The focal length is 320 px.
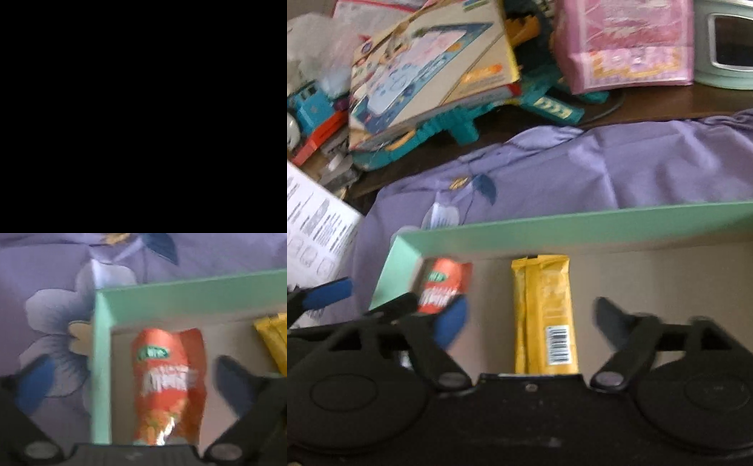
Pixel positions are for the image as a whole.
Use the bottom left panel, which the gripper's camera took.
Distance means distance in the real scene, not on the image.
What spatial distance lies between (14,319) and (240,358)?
207 mm

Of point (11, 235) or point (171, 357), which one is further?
point (11, 235)

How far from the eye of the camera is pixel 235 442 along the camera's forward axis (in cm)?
7.1

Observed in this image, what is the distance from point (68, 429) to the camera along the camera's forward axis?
0.228 meters

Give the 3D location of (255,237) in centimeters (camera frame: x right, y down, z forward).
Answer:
(12.5, -11.8, 31.4)

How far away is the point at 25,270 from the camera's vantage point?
1.017 ft

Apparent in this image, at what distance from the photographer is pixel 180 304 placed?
0.237 meters

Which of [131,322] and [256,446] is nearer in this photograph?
[256,446]

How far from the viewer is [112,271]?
31.0cm

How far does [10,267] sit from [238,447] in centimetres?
31.6

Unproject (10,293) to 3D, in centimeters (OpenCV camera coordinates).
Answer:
(-13.6, -5.4, 29.9)

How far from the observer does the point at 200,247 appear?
317 millimetres

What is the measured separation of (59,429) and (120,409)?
50 mm

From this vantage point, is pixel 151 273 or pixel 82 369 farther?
pixel 151 273

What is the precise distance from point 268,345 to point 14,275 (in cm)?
25.9

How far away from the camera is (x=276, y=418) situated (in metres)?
0.078

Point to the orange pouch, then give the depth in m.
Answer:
(169, 384), 0.224 m

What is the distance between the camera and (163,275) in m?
0.311
